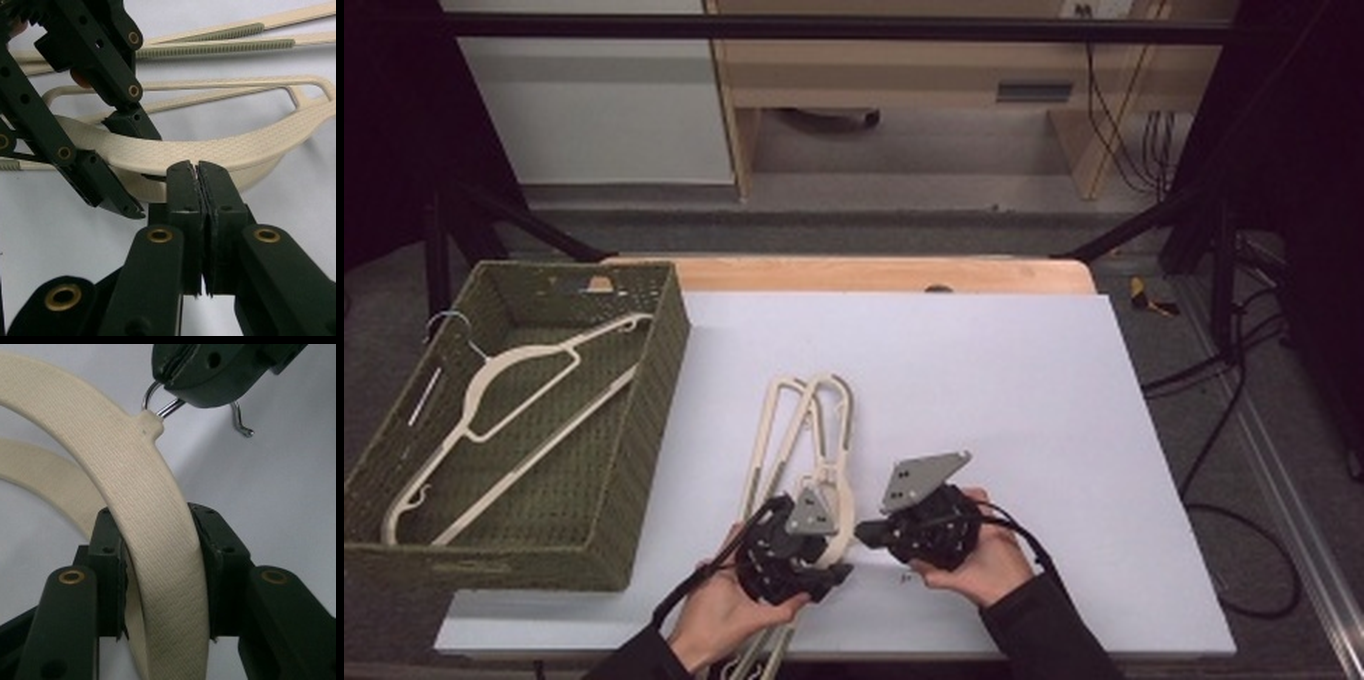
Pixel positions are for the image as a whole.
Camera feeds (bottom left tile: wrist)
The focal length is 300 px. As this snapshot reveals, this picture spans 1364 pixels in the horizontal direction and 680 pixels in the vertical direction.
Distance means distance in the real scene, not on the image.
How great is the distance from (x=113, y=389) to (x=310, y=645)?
5.14 inches

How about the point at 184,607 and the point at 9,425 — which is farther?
the point at 9,425

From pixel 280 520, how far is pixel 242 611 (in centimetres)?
7.6

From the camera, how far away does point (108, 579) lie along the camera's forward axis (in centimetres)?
6.7

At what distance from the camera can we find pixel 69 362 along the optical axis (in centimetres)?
14.2

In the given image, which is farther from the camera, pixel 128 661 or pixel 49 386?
pixel 128 661

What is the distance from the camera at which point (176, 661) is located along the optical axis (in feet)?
0.250

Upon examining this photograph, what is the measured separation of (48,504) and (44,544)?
17 mm

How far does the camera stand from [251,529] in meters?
0.134

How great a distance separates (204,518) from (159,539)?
0.018m

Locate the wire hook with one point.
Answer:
(163, 409)

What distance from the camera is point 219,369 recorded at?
6.8cm

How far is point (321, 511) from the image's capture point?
14.5 cm

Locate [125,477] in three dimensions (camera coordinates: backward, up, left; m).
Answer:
(-0.072, 0.008, 0.010)

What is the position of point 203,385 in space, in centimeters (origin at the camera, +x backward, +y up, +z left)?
(-7.0, 2.9, -0.8)

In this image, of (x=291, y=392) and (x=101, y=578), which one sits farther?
(x=291, y=392)

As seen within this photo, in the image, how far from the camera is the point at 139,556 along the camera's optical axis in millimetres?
73

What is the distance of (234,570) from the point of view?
7.0 centimetres
